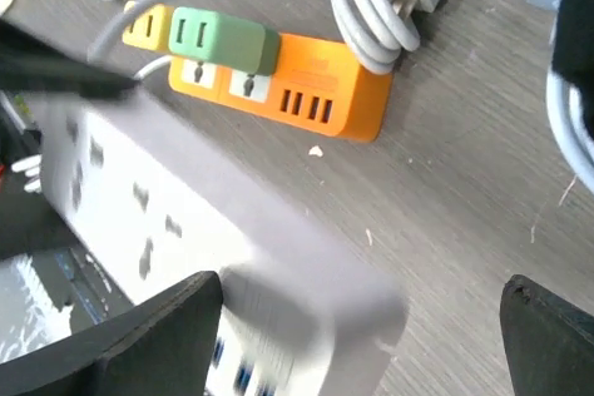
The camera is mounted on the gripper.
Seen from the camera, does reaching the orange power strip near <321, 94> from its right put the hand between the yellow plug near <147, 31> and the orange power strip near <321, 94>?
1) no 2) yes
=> 1
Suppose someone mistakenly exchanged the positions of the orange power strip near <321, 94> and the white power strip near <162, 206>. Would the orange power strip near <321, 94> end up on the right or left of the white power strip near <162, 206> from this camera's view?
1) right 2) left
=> 2
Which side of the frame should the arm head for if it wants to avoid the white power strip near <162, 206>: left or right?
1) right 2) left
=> 1
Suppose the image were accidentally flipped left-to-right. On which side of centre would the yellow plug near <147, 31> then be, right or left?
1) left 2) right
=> 2
